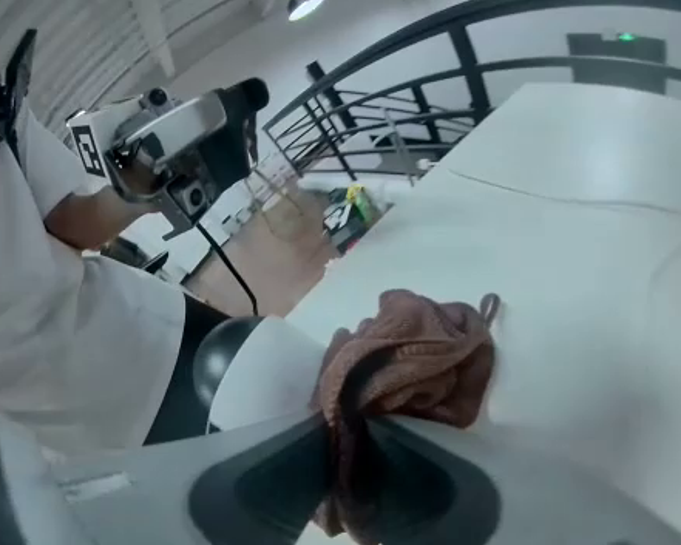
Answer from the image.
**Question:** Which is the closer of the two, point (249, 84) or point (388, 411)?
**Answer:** The closer one is point (388, 411).

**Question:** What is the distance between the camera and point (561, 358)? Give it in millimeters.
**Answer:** It's roughly 103 mm from the lens.

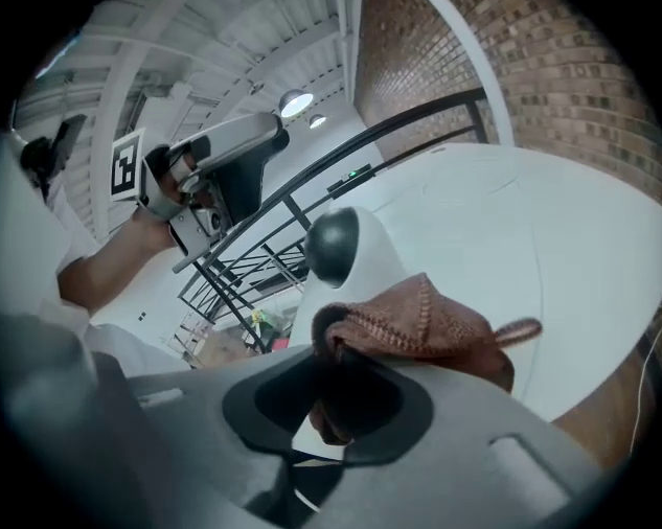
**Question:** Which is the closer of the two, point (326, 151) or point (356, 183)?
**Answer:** The closer one is point (356, 183).

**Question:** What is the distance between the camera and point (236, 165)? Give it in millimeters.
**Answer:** It's roughly 146 mm from the lens.

